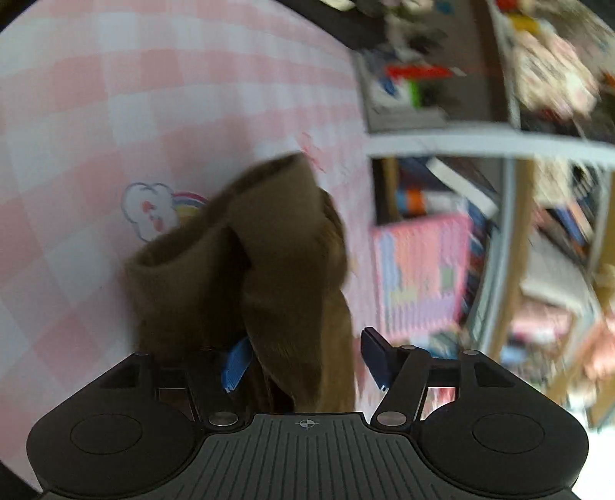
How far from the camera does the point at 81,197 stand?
3.42 inches

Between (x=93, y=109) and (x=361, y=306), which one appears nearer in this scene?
(x=93, y=109)

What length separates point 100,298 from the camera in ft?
0.322

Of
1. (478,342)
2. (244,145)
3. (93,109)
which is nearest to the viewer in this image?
(93,109)

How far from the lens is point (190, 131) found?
13.8cm

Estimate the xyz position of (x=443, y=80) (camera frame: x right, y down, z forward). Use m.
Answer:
(0.340, -0.466, 0.552)

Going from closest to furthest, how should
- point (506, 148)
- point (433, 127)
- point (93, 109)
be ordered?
point (93, 109) < point (506, 148) < point (433, 127)

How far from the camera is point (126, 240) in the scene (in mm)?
110

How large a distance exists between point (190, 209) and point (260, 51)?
0.496 feet

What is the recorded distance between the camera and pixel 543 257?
0.457 meters

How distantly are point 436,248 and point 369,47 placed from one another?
416 mm

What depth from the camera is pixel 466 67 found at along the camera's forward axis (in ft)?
1.745

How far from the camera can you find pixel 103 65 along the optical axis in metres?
0.080

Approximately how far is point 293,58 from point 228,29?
0.102 meters

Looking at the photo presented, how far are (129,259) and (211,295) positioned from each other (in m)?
0.042

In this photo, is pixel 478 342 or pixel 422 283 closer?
pixel 422 283

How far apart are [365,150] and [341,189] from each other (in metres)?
0.169

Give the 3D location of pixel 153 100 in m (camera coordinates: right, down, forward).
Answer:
(-0.078, -0.083, 0.111)

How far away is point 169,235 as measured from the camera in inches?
5.01

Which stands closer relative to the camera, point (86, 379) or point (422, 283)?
point (86, 379)

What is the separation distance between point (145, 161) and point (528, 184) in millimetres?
580

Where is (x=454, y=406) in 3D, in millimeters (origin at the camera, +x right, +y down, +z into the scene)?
(37, 36, 60)

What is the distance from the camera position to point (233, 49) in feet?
0.509
